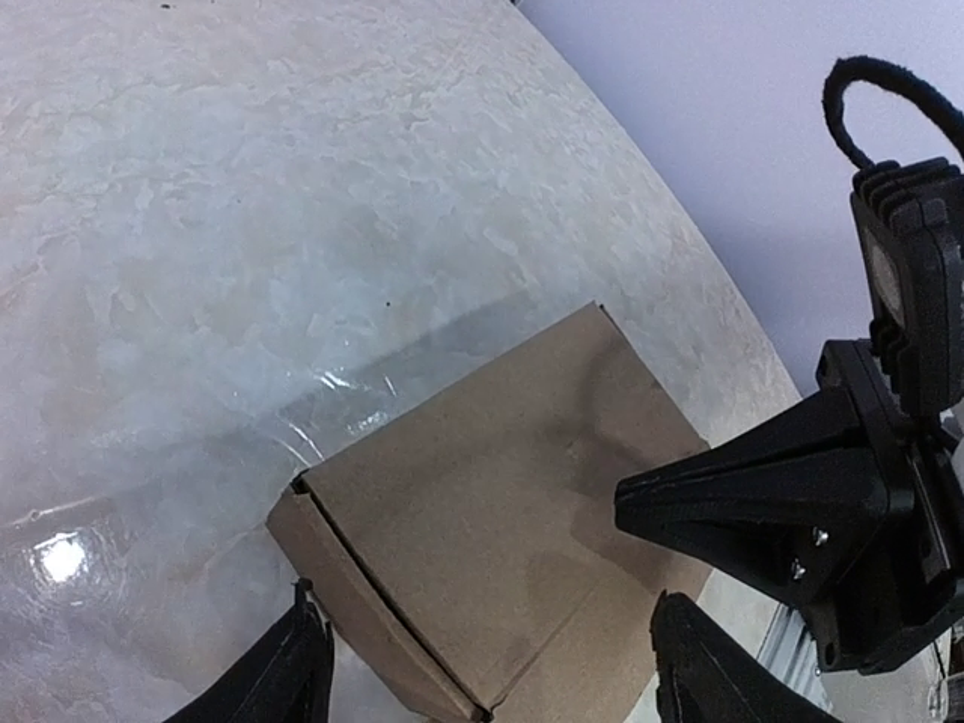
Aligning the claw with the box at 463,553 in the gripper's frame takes 0.7 centimetres left and 3.6 centimetres down.
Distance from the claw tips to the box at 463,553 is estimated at 6.5 centimetres.
